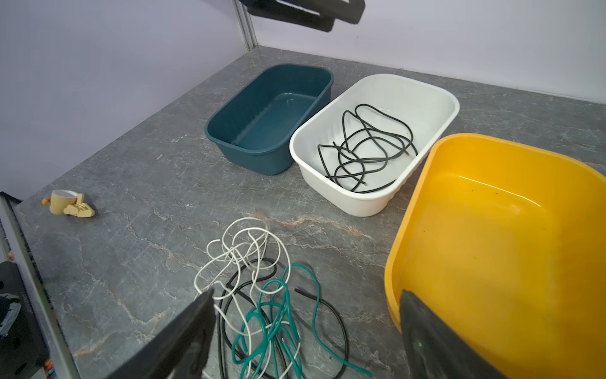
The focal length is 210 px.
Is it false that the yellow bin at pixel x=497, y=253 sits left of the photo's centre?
Yes
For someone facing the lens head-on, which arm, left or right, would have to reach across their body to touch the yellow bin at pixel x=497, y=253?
Right
